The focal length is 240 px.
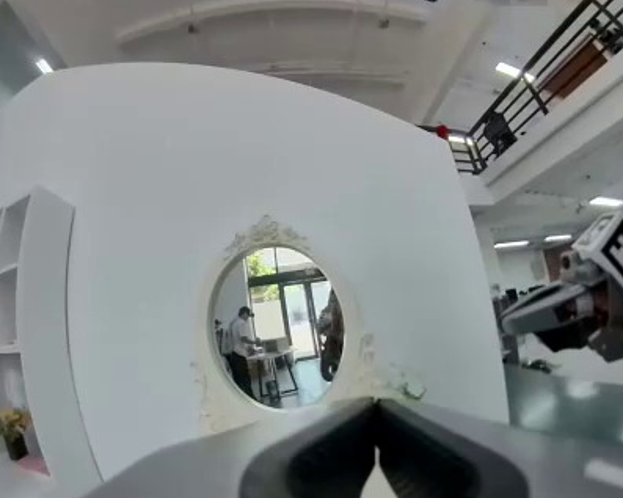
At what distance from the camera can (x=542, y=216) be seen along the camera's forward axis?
3.201 meters

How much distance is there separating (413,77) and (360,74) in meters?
1.081

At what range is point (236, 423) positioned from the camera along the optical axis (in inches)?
26.64

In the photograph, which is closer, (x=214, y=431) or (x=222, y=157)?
(x=214, y=431)

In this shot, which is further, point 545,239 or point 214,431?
point 545,239

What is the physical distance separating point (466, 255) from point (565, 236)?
20.525 ft

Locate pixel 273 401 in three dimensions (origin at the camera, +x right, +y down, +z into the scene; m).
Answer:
(-0.153, 0.526, 0.742)

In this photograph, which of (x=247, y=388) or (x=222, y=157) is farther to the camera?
(x=222, y=157)

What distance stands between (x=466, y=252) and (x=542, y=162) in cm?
251.0

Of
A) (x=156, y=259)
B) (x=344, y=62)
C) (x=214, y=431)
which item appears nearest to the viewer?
(x=214, y=431)

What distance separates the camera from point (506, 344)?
3.065m

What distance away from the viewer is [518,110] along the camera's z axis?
87.38 inches

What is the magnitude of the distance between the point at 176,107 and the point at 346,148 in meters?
0.880

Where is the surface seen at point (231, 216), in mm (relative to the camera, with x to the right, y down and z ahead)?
(-295, -123, 886)

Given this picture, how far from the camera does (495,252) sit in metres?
3.691

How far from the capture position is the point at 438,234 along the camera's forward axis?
2.958 feet

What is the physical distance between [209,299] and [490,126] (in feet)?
13.439

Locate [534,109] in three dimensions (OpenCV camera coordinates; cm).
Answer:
(275.9, -200.2, 205.9)

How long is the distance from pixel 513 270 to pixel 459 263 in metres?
5.042

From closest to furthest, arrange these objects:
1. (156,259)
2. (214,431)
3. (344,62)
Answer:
(214,431)
(156,259)
(344,62)

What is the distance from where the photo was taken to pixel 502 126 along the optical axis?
8.263 feet

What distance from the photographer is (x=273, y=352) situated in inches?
32.05

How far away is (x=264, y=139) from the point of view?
999 mm
